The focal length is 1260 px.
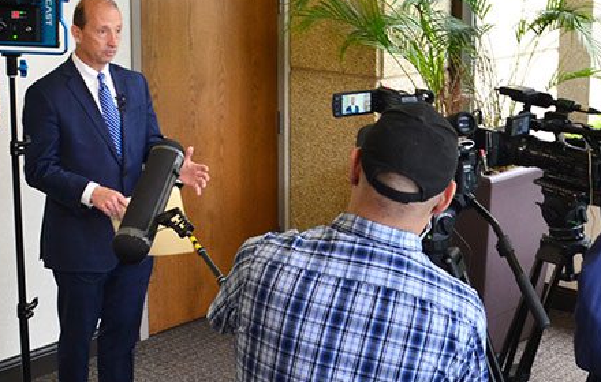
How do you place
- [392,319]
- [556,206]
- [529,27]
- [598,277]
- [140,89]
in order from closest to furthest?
1. [392,319]
2. [598,277]
3. [556,206]
4. [140,89]
5. [529,27]

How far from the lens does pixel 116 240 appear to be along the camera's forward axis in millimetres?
3154

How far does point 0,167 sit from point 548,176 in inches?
100.0

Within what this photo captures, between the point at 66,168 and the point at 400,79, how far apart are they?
205cm

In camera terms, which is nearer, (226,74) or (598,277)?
(598,277)

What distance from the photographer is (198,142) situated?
5642mm

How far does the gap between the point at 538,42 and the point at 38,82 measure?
8.58 ft

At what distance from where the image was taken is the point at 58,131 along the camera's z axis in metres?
4.24

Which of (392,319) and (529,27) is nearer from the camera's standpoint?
(392,319)

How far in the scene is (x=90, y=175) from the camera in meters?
4.30

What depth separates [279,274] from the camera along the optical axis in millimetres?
1956

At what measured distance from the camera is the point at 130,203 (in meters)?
3.25

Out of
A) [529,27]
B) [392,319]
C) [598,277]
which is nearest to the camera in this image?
[392,319]

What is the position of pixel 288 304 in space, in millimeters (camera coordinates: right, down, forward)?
(-16, 172, 1940)

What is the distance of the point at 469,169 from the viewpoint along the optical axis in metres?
2.79

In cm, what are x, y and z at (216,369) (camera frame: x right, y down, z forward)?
(-33, 72, 525)

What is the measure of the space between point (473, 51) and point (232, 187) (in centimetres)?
126

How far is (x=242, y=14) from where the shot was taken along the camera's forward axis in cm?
575

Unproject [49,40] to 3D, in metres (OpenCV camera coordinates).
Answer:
(-0.66, -0.40, 3.46)

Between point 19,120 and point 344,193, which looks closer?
point 19,120

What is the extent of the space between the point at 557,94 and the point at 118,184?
241cm

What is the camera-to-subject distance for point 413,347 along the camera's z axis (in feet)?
6.29

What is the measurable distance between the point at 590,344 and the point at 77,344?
7.76 feet
